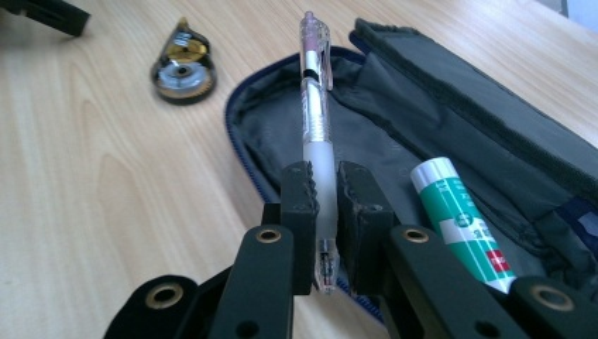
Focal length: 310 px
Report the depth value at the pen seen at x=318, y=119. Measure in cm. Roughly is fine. Approx. 12 centimetres
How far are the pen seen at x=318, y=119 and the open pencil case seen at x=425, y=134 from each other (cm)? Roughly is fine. Approx. 11 centimetres
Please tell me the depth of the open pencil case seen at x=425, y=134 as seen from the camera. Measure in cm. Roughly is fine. Approx. 20 centimetres
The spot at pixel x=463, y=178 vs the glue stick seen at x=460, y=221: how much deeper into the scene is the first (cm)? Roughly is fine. Approx. 4 centimetres
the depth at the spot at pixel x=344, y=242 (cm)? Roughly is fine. Approx. 9 centimetres
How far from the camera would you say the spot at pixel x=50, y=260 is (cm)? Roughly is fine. Approx. 17 centimetres
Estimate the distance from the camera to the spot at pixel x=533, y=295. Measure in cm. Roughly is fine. Approx. 5 centimetres
